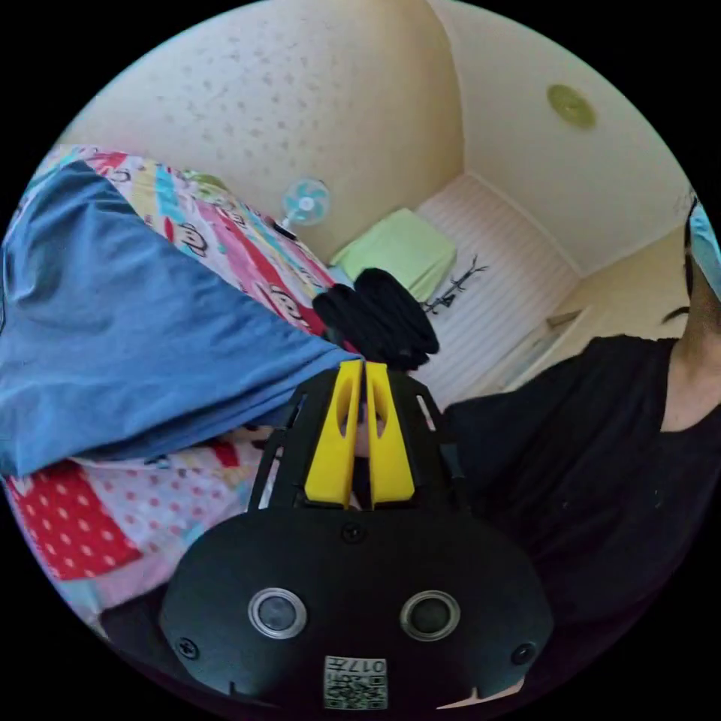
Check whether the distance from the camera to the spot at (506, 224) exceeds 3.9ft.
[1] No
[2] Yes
[2] Yes
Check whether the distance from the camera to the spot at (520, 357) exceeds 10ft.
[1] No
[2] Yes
[1] No
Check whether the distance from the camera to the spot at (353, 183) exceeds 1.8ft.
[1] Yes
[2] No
[1] Yes
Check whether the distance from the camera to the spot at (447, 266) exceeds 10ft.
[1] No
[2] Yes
[1] No
